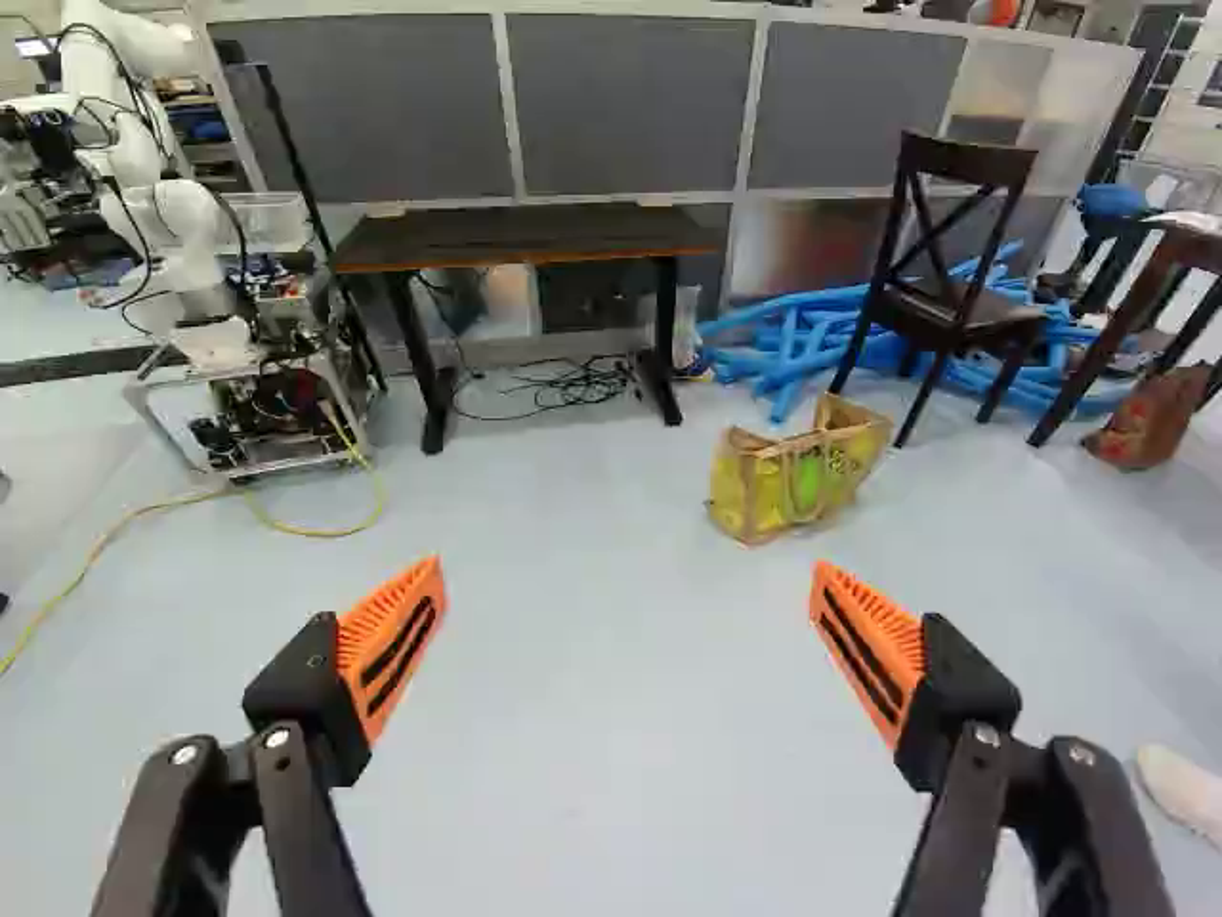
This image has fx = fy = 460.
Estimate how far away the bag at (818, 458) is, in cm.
128.9
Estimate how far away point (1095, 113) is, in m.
1.924
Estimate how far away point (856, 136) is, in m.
1.820
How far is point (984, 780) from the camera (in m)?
0.095
